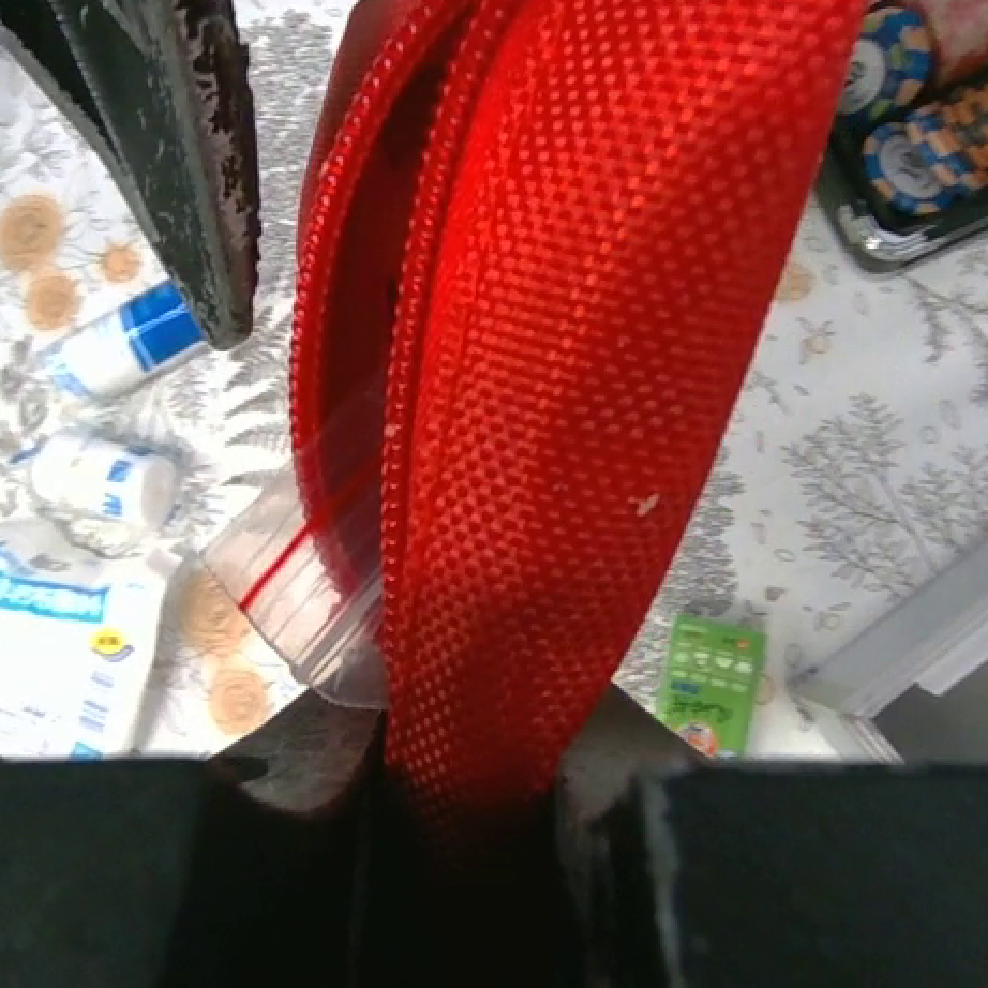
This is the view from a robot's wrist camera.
Input: Next: overall length of the white bottle @ (101, 478). In centimetres, please.
Output: About 6.3 cm
Input: How wide should I open the fingers to get around the white bottle @ (101, 478)? In centimetres, please.
Output: About 3.2 cm
Input: I'd like to know which is nearer the camera: the green packet or the red fabric @ (562, 174).
Output: The red fabric
Input: Depth reading at the white bottle @ (101, 478)? In centimetres, please.
Output: About 39.1 cm
Input: Find the distance between the green packet @ (701, 699) and the white bottle @ (101, 478). In centimetres, please.
Output: About 26.0 cm
